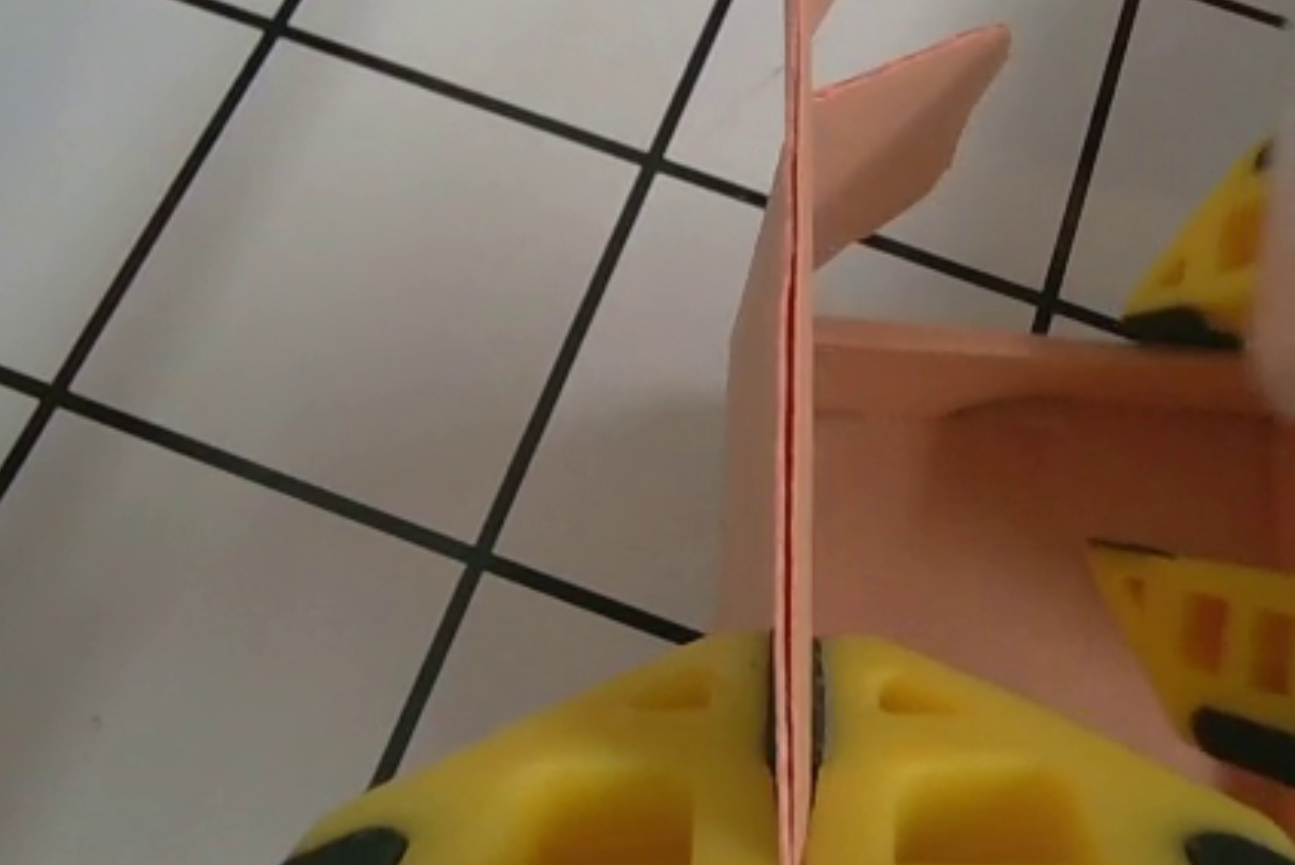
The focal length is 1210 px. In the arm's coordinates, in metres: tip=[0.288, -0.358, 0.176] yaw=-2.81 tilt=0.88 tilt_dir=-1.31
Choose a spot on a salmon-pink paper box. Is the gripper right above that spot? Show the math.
Salmon-pink paper box: at (1030, 496)
Where the gripper would land: (718, 756)
Gap right in the image ≈ 0.062 m
Gap up in the image ≈ 0.049 m
Image right, in the arm's axes = (cos(yaw), sin(yaw)) = (cos(-2.81), sin(-2.81)) = (-0.946, -0.326)
Image up, in the arm's axes = (-sin(yaw), cos(yaw)) = (0.326, -0.946)
Move = gap right × image right + gap up × image up = 0.062 × (-0.946, -0.326) + 0.049 × (0.326, -0.946) = (-0.043, -0.067) m
New position = tip + move = (0.288, -0.358) + (-0.043, -0.067) = (0.245, -0.425) m
Length of the move = √((-0.043)² + (-0.067)²) = 0.080 m
Lined up (within 0.02 m)? 0.080 ≥ 0.02, so no
